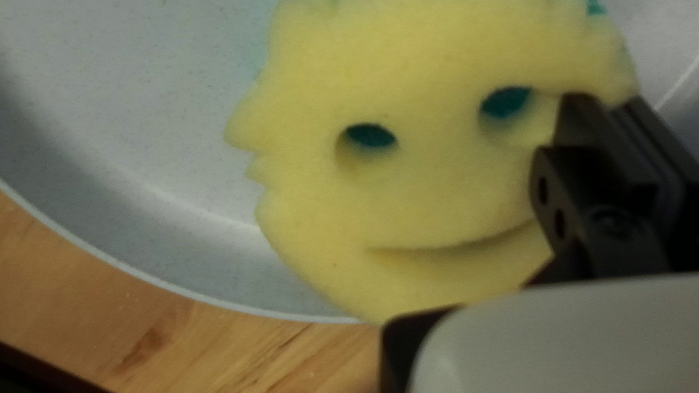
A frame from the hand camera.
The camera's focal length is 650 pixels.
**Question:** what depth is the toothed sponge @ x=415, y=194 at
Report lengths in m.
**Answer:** 0.162 m

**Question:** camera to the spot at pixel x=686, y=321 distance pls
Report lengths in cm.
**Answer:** 7.5 cm

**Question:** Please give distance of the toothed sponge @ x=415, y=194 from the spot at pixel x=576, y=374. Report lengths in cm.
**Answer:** 9.5 cm

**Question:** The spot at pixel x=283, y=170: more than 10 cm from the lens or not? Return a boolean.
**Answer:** true

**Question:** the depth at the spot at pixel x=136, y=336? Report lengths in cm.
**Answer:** 24.3 cm

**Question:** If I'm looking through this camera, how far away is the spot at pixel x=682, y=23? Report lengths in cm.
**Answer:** 19.0 cm

